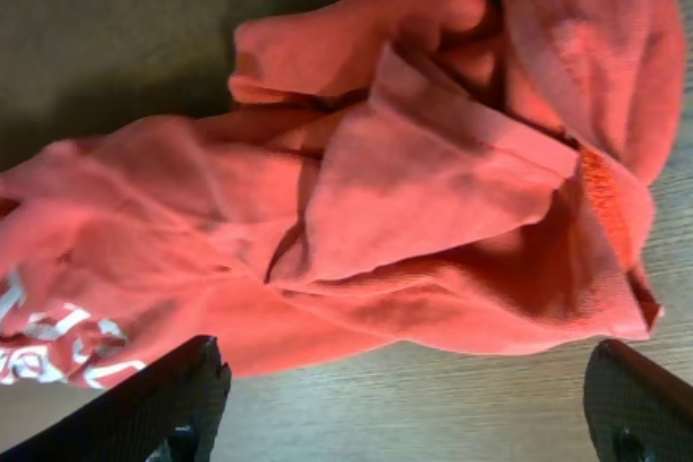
<question>Along the gripper's pointing direction, would the red cloth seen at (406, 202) lie beyond a 3 centimeters advance?
(A) Yes
(B) No</question>
<answer>(A)</answer>
